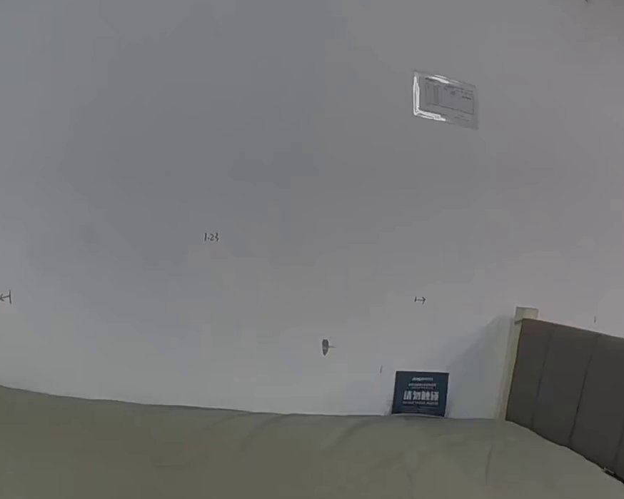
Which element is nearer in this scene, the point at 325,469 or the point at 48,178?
the point at 325,469

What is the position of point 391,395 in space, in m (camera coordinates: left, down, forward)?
(-0.243, 0.425, 1.134)

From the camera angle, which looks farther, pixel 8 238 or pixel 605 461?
pixel 8 238

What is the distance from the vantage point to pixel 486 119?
1241 mm

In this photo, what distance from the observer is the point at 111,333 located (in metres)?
1.030

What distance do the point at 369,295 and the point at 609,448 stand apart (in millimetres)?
740

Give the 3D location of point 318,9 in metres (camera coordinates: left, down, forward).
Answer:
(-0.034, -0.775, 1.183)

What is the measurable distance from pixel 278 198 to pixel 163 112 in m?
0.421

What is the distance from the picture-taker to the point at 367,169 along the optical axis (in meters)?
1.168

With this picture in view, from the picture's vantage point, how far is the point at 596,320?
1270 mm

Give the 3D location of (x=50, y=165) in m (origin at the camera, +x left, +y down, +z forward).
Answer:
(0.757, -0.284, 1.035)

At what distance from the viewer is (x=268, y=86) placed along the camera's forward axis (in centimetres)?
114.2

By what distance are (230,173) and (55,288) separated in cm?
60.2

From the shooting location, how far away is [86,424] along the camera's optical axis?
758mm

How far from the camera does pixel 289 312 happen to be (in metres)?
1.109

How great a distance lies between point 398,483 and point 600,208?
1.286 meters

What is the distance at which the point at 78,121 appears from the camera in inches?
41.51

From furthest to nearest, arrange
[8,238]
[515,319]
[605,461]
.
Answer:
[515,319] → [8,238] → [605,461]

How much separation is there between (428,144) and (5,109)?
1.323 meters

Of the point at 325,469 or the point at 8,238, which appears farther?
the point at 8,238

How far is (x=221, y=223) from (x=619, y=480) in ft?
3.724

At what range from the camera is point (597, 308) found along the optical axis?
4.179ft

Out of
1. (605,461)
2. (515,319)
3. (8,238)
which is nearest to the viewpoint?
(605,461)
